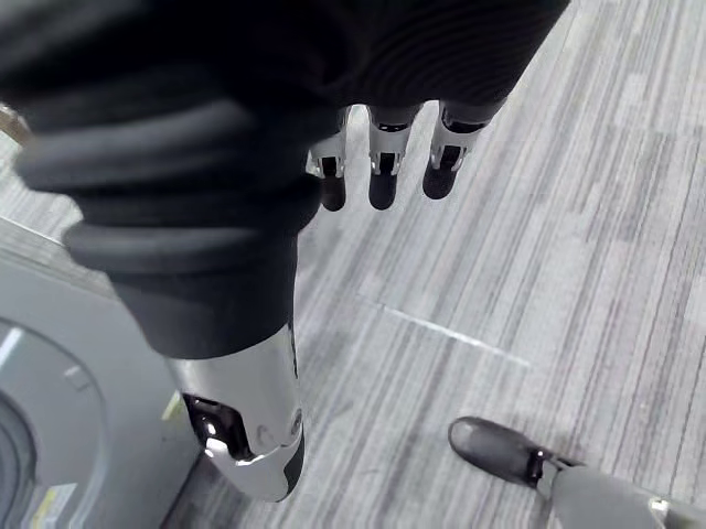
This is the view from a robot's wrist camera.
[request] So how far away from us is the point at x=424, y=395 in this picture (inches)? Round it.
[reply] 21 inches
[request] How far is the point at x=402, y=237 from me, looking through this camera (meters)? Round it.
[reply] 0.65 meters
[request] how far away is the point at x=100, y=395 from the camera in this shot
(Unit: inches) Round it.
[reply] 16 inches
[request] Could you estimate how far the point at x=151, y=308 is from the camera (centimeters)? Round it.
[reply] 4 centimeters
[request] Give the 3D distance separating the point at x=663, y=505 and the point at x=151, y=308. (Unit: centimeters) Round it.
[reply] 35 centimeters
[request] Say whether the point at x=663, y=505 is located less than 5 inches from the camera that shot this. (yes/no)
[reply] No
